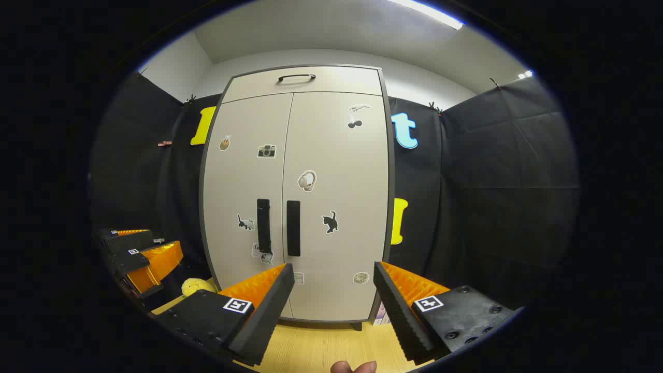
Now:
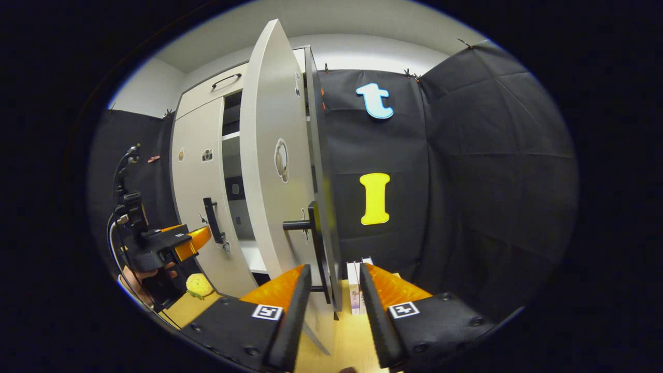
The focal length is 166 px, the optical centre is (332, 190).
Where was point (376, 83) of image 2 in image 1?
[405, 113]
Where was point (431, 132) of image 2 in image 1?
[445, 165]
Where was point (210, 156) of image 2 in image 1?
[271, 153]
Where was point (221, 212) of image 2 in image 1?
[273, 217]
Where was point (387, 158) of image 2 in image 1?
[407, 186]
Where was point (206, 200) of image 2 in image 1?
[261, 201]
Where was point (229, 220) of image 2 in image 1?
[282, 228]
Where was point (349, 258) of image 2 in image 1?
hidden
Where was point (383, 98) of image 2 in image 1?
[410, 129]
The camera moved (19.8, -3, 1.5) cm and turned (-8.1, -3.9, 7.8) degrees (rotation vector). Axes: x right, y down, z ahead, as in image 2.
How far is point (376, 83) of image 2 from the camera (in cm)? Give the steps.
In image 1: (405, 113)
Lens distortion: too large to triangulate
Depth ≈ 82.1 cm
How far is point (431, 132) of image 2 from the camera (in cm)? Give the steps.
In image 1: (445, 165)
Lens distortion: too large to triangulate
Depth ≈ 83.0 cm
